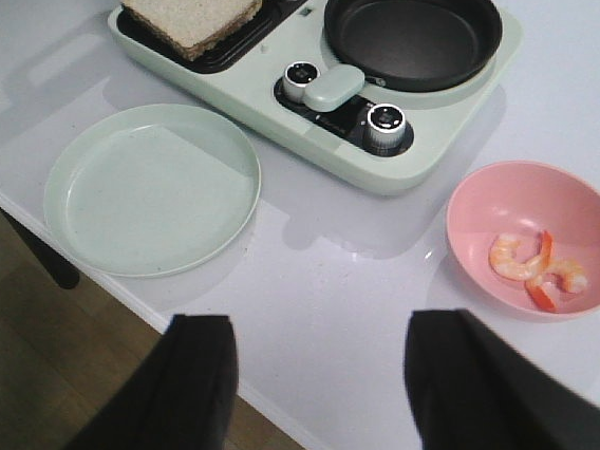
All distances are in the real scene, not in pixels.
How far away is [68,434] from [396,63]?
1.04 meters

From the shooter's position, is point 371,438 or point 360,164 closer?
point 371,438

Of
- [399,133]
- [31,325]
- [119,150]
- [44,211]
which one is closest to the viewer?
[399,133]

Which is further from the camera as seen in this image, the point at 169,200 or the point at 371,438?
the point at 169,200

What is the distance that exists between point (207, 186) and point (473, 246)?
23.7 cm

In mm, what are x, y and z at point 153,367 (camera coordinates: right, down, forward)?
(-28, 27, 100)

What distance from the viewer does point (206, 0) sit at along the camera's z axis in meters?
0.50

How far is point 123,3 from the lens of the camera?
50.8 centimetres

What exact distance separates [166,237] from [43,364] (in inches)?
36.66

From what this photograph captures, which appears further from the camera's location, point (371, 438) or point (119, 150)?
point (119, 150)

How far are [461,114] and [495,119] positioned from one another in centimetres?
9.7

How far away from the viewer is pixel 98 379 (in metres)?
1.18

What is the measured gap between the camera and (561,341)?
0.40 metres

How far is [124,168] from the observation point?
48.3cm

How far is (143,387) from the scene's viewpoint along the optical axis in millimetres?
94

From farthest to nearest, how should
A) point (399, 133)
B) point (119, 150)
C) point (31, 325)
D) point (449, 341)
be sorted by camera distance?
point (31, 325), point (119, 150), point (399, 133), point (449, 341)

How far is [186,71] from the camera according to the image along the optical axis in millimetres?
475

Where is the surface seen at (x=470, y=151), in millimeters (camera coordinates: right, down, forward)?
(165, -71, 500)

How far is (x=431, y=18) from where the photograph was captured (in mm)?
517

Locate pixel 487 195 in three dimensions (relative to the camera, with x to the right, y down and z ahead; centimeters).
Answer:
(15.4, -2.4, 42.6)

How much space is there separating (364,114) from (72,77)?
321 millimetres

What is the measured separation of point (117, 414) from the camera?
0.09m
